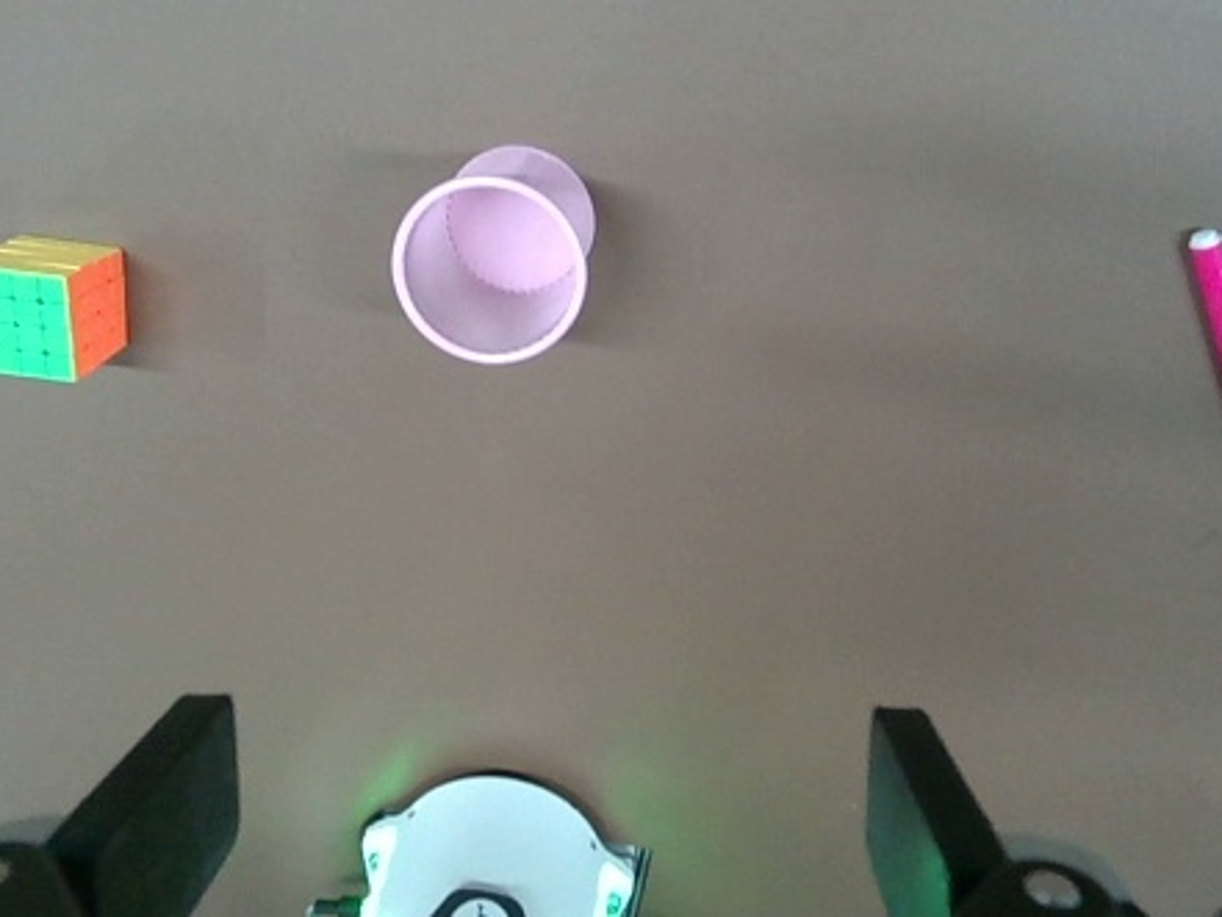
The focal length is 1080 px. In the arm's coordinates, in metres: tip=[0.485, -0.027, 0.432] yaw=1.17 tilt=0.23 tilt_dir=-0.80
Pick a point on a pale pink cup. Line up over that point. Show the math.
Pale pink cup: pixel (491, 256)
Spot straight below the gripper: (672, 240)
Offset right in the picture ~ -0.097 m
Offset up in the picture ~ -0.006 m
Picture right, in the arm's axes = (cos(yaw), sin(yaw)) = (cos(1.17), sin(1.17)) = (0.390, 0.921)
Picture up, in the arm's axes = (-sin(yaw), cos(yaw)) = (-0.921, 0.390)
Move = offset right * picture right + offset up * picture up = -0.097 * (0.390, 0.921) + (-0.006) * (-0.921, 0.390) = (-0.032, -0.092) m
New position = tip + move = (0.485, -0.027) + (-0.032, -0.092) = (0.453, -0.119) m
Distance to move = sqrt((-0.032)**2 + (-0.092)**2) = 0.097 m
Lined up before moving (within 0.02 m)? 0.097 >= 0.02, so no
